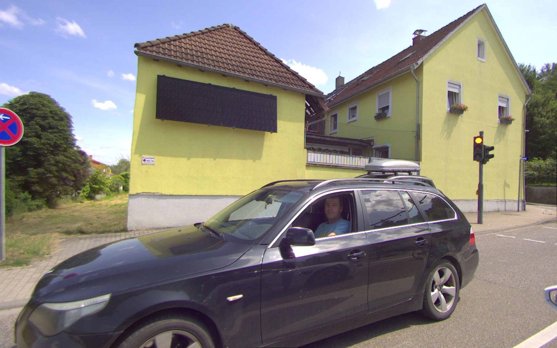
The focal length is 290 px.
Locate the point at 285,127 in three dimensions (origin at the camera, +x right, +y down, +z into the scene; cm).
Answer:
(15, -150, 922)

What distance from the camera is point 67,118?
33.0 metres

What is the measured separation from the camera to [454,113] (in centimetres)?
1315

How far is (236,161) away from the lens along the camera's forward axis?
335 inches

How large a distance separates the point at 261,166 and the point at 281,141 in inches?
40.2

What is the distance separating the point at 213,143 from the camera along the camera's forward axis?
8204 mm

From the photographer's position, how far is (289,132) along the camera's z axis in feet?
30.6

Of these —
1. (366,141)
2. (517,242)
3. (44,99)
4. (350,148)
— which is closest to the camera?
(517,242)

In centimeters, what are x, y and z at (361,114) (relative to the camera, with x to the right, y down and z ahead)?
(455, -330, 1607)

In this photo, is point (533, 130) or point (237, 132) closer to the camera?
point (237, 132)

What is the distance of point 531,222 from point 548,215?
9.29 feet

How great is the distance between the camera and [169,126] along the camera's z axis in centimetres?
768

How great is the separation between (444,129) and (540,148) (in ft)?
105

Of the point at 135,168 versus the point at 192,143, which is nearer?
the point at 135,168

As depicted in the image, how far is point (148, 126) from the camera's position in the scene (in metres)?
7.44

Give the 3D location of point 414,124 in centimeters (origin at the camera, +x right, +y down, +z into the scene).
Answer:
(577, -212, 1232)

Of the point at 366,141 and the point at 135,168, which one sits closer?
the point at 135,168

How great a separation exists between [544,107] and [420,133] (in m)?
34.2

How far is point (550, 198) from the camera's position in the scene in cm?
2542

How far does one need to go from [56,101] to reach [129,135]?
3427cm

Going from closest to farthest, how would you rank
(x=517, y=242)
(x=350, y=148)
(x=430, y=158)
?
(x=517, y=242), (x=430, y=158), (x=350, y=148)

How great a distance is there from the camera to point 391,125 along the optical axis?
1378cm

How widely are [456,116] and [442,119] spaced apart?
96 centimetres
